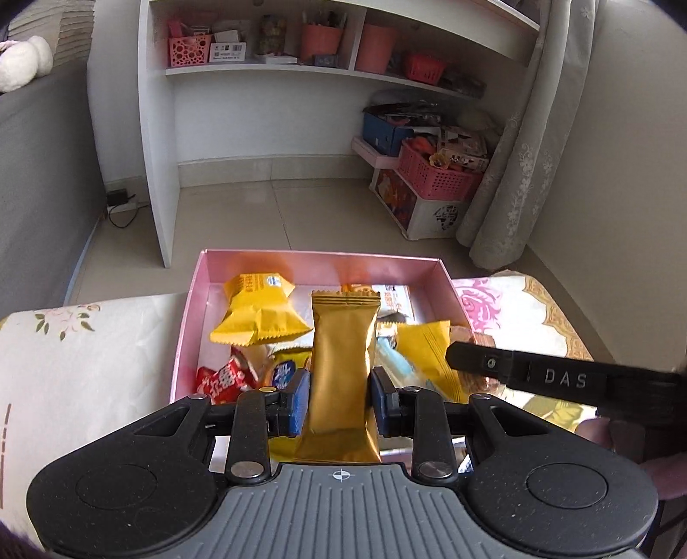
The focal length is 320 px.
The vector from the red packet at (222, 379) to the shallow pink box at (194, 327) has a length of 68 mm.
The vector from the point at (284, 400) to the tiled floor at (265, 215) has a length of 905 mm.
The vector from the point at (542, 259) to the puffed yellow packet at (257, 318) has a length of 945 mm.
The vector from the point at (265, 81) to the point at (579, 250) has a length of 1045 mm.
The vector from the point at (393, 81) to the point at (541, 86) has a length of 411 mm.
The red packet at (222, 379) lies at roughly 205 mm from the camera.
Ranking the tiled floor at (265, 215) and the puffed yellow packet at (257, 318) by depth, the farther comes out as the tiled floor.
